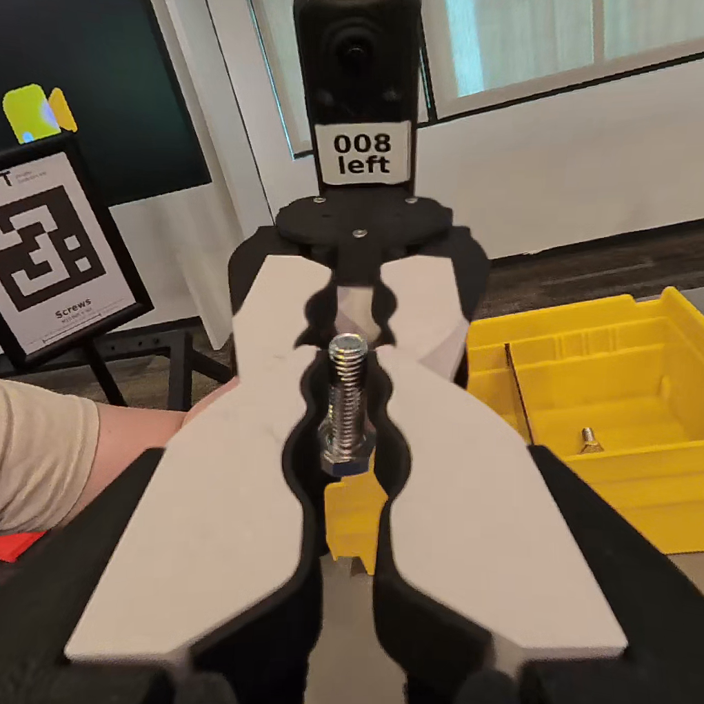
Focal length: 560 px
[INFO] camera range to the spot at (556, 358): 515 mm
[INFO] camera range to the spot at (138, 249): 2928 mm
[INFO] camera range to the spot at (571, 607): 67 mm
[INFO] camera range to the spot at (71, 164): 900 mm
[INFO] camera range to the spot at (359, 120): 227 mm
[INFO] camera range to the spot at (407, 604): 68 mm
